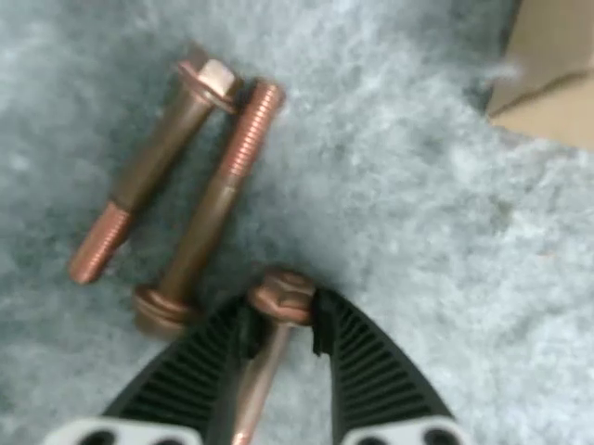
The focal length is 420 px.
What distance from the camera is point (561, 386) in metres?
0.114

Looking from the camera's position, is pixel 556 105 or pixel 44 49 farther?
pixel 44 49

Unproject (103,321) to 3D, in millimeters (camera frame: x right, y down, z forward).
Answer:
(-59, 29, 122)

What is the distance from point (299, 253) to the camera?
0.116 m

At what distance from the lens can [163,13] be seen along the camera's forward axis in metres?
0.115

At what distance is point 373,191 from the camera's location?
0.114m

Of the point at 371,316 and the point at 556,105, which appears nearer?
the point at 556,105

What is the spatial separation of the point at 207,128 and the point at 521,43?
8.1cm

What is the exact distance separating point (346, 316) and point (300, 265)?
0.79 inches

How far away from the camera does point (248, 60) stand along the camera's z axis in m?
0.114

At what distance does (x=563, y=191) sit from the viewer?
11.0 centimetres

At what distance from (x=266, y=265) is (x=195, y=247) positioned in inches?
0.79

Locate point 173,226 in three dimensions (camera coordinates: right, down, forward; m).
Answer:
(-0.038, 0.001, 0.118)

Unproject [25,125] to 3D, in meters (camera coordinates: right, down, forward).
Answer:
(-0.081, -0.028, 0.120)

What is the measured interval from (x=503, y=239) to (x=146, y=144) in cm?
9.8

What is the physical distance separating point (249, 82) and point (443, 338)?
8.8 cm

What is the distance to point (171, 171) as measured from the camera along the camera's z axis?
4.54 inches

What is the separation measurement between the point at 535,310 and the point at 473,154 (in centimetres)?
4.5

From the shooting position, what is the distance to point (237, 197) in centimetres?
11.5

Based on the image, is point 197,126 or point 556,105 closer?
point 556,105

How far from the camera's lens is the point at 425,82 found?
0.111 metres
